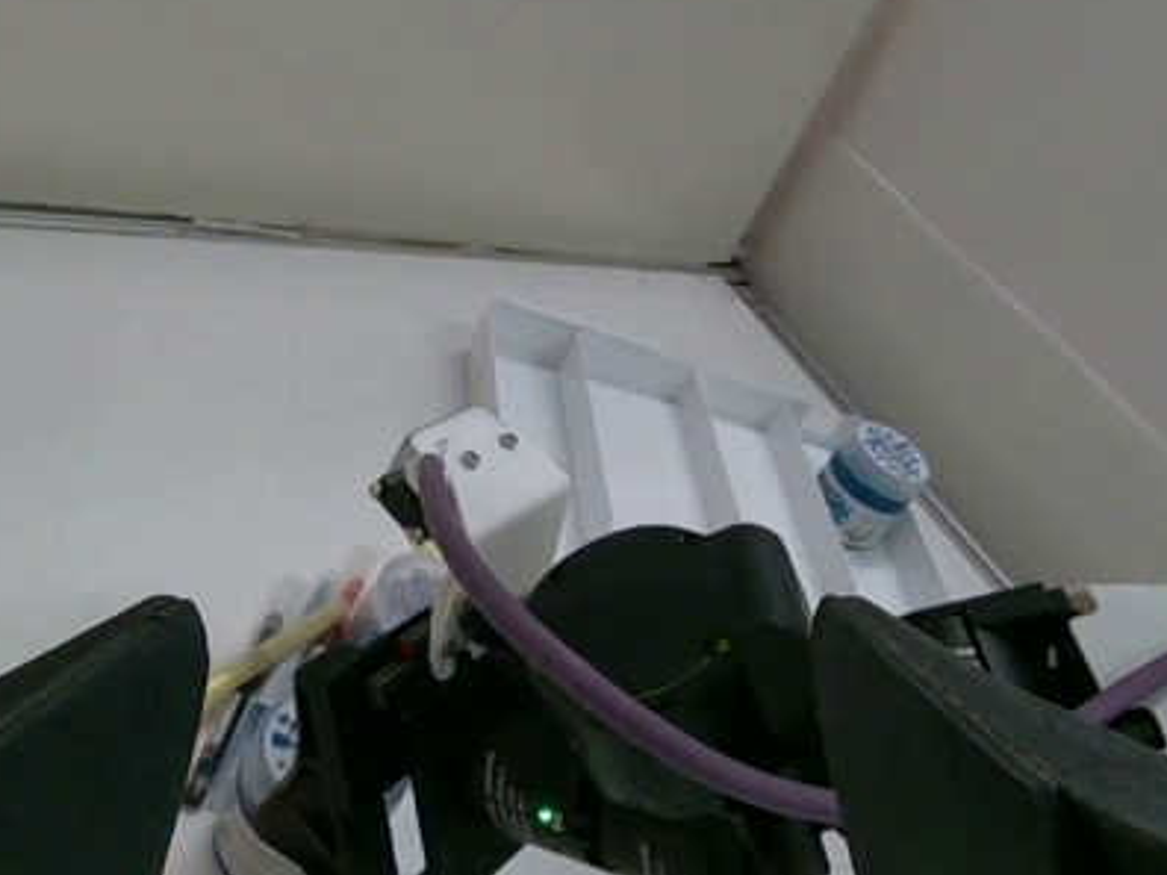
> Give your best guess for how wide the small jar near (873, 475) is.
about 0.064m
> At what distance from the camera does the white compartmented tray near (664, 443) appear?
about 0.831m
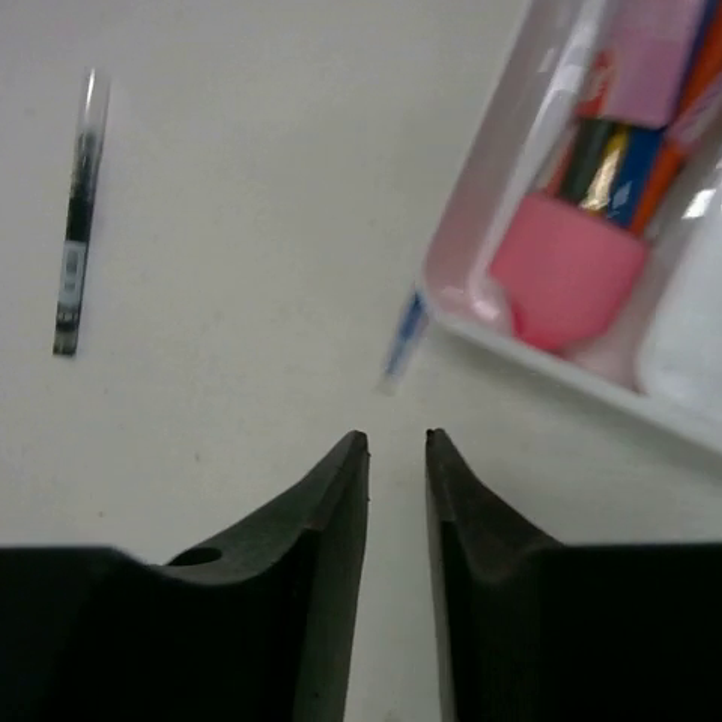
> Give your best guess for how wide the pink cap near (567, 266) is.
about 0.038m
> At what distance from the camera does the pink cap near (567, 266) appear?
about 0.165m
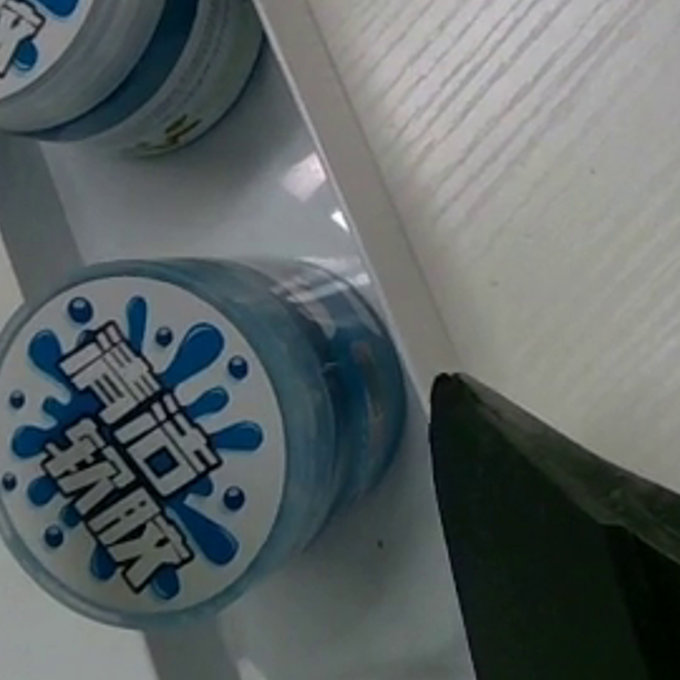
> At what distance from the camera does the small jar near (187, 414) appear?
about 0.163m
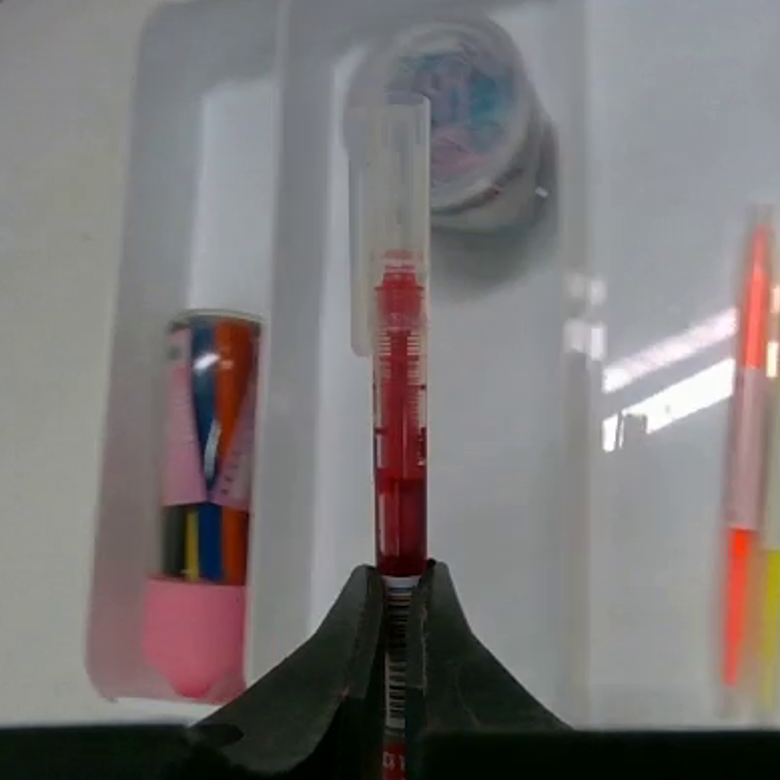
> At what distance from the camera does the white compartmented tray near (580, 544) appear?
about 0.252m
